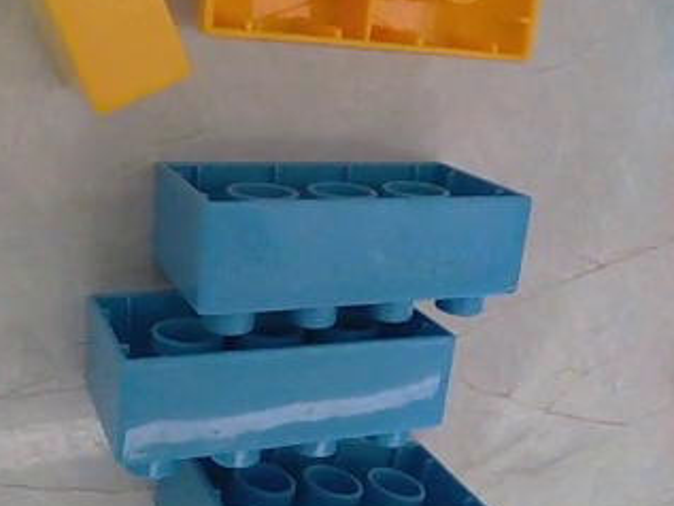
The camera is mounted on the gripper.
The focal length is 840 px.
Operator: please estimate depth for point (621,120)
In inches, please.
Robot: That's 8.0 in.
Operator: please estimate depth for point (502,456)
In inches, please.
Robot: That's 8.6 in.
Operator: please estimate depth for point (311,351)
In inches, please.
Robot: That's 5.7 in.
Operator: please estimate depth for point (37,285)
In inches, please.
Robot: That's 6.0 in.
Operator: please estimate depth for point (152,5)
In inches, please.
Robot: That's 4.6 in.
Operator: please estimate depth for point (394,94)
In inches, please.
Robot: That's 6.8 in.
